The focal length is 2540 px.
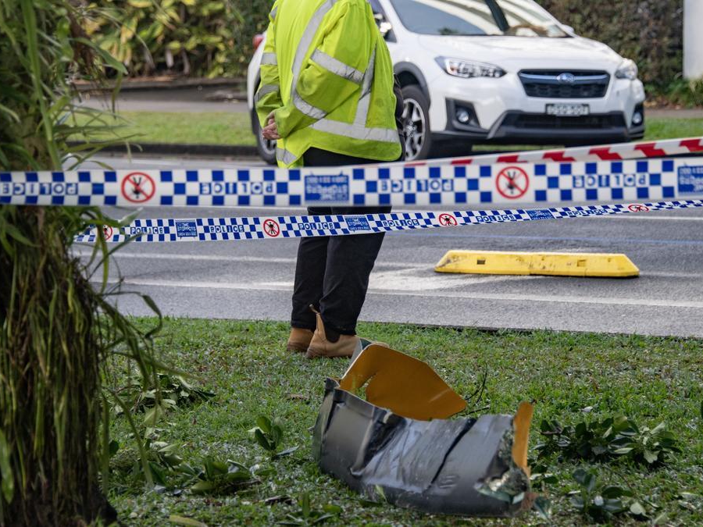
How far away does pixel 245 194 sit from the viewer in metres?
6.89

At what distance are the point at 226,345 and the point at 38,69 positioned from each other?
614 centimetres

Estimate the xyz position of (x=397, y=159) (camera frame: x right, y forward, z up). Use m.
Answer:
(0.20, 10.98, 0.45)

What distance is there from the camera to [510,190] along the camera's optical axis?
7134mm

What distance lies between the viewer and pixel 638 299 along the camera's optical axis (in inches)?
543

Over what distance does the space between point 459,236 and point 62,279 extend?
13326 millimetres

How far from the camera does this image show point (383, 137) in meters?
10.6

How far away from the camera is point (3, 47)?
5.59 meters

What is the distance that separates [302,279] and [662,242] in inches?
269

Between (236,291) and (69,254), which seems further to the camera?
(236,291)

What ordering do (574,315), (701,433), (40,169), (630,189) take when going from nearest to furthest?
(40,169), (630,189), (701,433), (574,315)

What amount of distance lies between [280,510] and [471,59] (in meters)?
19.1

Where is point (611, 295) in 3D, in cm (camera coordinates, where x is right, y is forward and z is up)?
(143, 1404, -18)

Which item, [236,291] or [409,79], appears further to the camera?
[409,79]

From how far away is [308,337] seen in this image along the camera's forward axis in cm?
1127

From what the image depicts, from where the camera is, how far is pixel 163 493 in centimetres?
716

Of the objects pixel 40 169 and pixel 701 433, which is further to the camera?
pixel 701 433

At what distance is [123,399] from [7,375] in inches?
137

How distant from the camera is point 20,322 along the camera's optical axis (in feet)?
18.5

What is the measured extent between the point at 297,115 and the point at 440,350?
1279mm

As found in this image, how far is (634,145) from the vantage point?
840cm

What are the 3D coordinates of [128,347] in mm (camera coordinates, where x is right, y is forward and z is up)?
(-560, 6395, -212)

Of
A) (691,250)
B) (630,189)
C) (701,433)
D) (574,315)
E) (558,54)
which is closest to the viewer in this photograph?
(630,189)
